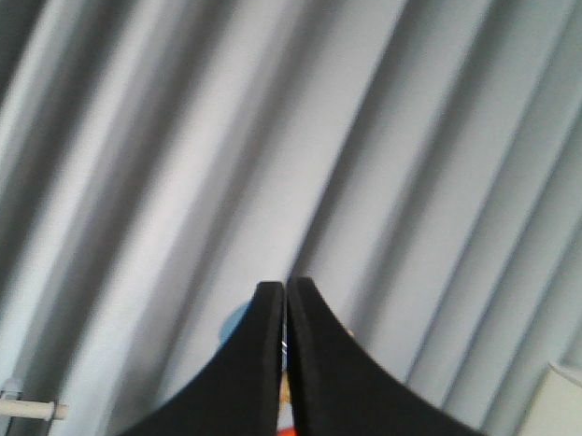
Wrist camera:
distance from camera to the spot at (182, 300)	645 mm
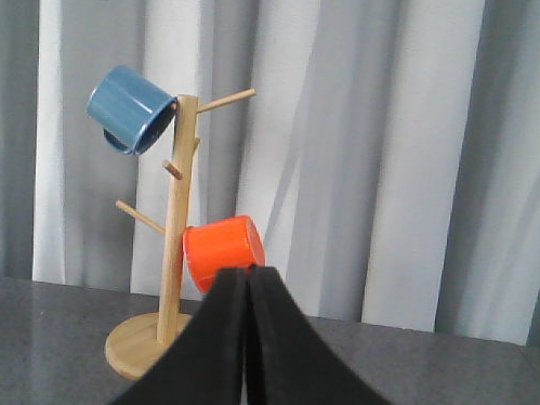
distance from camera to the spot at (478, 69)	645 mm
